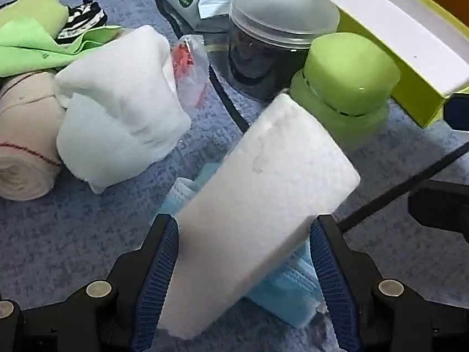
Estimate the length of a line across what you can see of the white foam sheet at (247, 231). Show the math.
Real size ≈ 3.9 cm
Opposite edges: (202, 189), (280, 262)
Size in the image = √((280 - 202)² + (262 - 189)²) = 107 px
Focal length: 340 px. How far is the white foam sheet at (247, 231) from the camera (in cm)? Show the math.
Depth = focal length · real size / size in the image = 340 · 3.9 / 107 = 12.4 cm
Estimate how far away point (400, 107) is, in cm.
24.0
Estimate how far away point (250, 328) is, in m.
0.133
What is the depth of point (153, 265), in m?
0.088
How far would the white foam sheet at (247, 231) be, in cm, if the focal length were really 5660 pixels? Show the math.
Depth = focal length · real size / size in the image = 5660 · 3.9 / 107 = 206.3 cm
